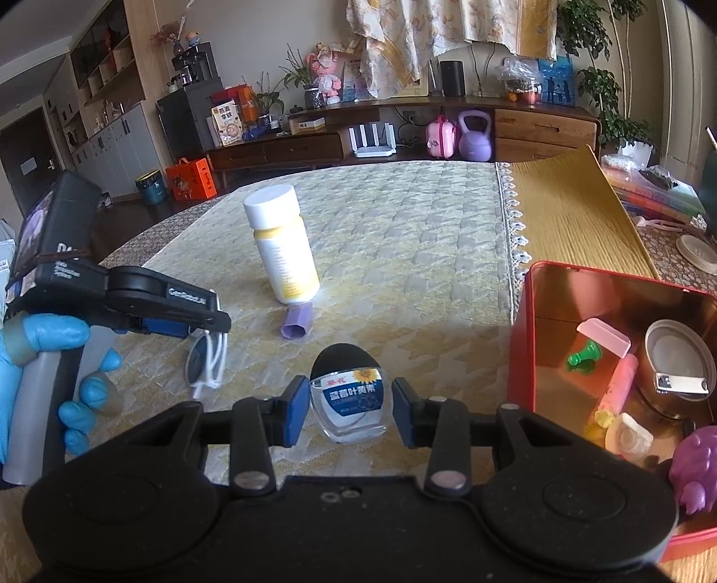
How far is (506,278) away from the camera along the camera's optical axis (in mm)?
289

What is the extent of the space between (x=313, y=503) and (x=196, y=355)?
24.9 centimetres

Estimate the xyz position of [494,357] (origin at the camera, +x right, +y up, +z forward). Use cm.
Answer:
(10.2, -3.8, 22.5)

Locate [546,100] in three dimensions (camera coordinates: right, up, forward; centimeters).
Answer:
(100.2, 105.7, 126.6)

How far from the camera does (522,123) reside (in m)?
1.21

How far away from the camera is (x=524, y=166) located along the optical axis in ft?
1.64

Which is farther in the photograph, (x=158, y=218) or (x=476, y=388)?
(x=158, y=218)

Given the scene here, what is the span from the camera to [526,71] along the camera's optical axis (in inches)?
43.83

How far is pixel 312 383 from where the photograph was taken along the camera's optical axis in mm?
141

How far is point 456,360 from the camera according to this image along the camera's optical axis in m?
0.23

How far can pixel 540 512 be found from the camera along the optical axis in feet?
0.14

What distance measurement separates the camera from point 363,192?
1.633ft

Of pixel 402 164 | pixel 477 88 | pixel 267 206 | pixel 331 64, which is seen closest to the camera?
pixel 267 206

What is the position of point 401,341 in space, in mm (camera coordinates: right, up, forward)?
(37, -28, 254)

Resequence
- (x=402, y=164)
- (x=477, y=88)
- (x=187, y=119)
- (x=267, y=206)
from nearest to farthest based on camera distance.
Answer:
(x=267, y=206) < (x=402, y=164) < (x=477, y=88) < (x=187, y=119)

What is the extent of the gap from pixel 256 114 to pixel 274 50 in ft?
1.70

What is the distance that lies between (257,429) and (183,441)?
18 millimetres

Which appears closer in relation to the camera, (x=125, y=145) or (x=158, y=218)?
(x=158, y=218)

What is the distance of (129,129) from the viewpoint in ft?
7.62

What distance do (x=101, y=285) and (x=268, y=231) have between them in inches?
5.50

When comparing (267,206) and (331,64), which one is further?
(331,64)

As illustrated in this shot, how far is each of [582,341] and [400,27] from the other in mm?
1828

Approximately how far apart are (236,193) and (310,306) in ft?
1.48
